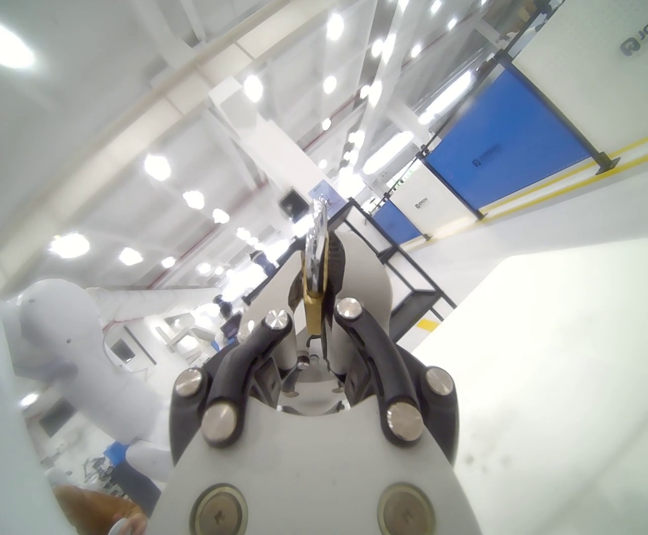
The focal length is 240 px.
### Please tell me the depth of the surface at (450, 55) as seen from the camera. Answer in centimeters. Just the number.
463.5

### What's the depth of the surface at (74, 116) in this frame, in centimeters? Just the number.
203.4

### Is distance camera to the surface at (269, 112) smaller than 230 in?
yes

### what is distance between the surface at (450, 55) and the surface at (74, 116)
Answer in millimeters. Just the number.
6174

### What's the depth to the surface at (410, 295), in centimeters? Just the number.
159.0

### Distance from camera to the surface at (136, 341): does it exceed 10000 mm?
no

